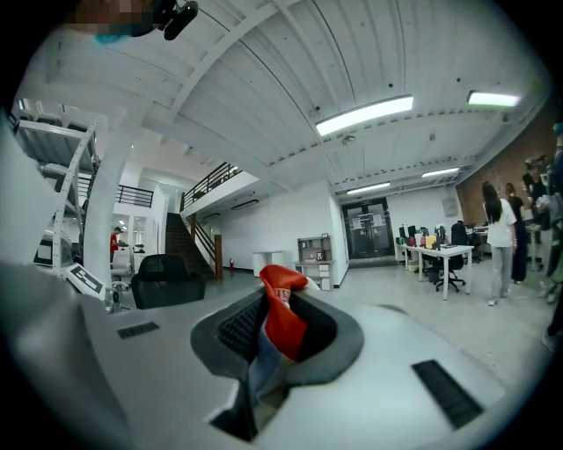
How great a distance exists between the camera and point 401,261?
370.2cm

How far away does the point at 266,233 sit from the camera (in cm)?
414.1

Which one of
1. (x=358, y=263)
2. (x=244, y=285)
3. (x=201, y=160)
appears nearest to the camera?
(x=244, y=285)

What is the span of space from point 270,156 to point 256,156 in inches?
10.82

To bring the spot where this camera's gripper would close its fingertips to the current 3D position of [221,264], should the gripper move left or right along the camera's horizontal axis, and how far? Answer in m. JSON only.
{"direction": "left", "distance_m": 1.713}

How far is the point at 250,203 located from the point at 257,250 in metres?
1.564

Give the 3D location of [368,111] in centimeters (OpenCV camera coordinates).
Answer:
(91.4, -118.4, 100.6)

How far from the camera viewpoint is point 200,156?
6.275 m

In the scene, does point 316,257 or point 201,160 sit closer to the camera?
point 316,257

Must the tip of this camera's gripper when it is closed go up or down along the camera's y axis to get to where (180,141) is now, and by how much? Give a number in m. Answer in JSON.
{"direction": "up", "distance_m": 1.175}

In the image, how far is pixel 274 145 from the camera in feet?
6.961

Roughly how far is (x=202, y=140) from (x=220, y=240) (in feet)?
9.003

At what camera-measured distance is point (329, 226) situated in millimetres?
3176

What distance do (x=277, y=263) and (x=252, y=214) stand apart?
2026mm

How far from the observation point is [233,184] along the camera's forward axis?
336.2 centimetres

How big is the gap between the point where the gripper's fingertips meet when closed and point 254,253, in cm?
384.0

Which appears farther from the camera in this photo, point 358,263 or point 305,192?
point 358,263

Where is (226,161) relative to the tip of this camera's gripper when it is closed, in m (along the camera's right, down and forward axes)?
(-0.920, -1.081, 1.902)

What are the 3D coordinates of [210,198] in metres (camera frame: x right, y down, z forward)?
(-2.334, -0.800, 4.003)

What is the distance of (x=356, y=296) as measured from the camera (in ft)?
7.279

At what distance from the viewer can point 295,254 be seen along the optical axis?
3559 mm

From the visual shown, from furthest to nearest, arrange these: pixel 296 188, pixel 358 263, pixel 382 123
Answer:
pixel 358 263, pixel 296 188, pixel 382 123

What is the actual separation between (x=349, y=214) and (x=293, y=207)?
106.92 inches

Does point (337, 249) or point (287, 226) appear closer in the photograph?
point (337, 249)

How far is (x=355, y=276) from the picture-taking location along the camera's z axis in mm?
3476

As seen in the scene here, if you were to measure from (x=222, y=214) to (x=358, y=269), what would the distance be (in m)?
5.888

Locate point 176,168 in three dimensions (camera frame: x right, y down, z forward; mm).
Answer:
(-5565, -2868, 5614)
